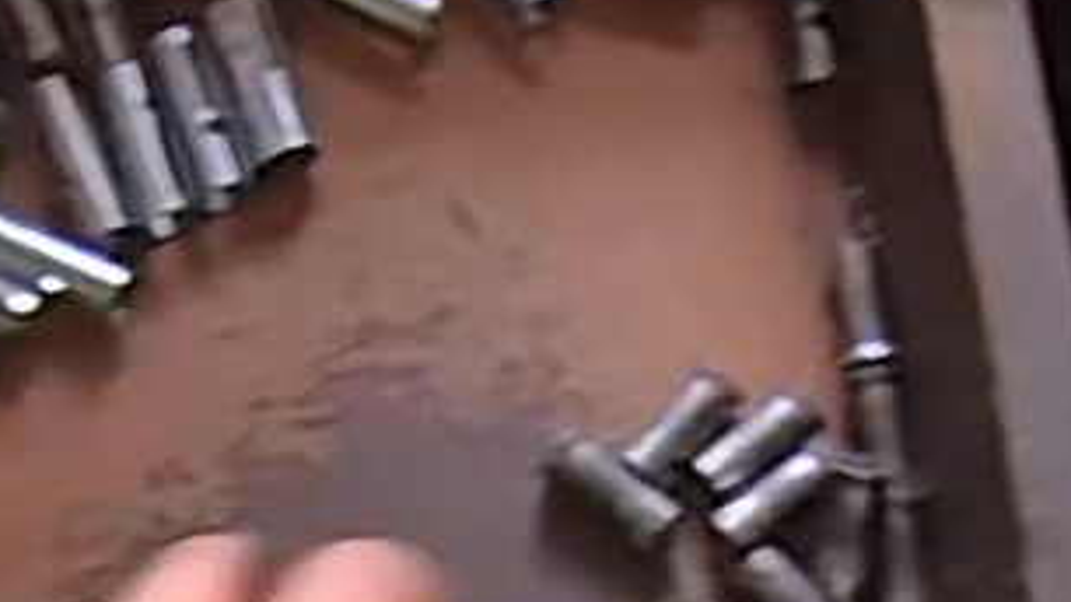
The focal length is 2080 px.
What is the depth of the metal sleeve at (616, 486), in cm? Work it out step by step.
Endpoints: (559, 443), (671, 534)
Real size ≈ 2.7 cm
Apparent size = √((671 − 559)² + (534 − 443)²) = 144 px
Depth = focal length × real size ÷ apparent size = 2080 × 2.7 ÷ 144 = 39.0 cm
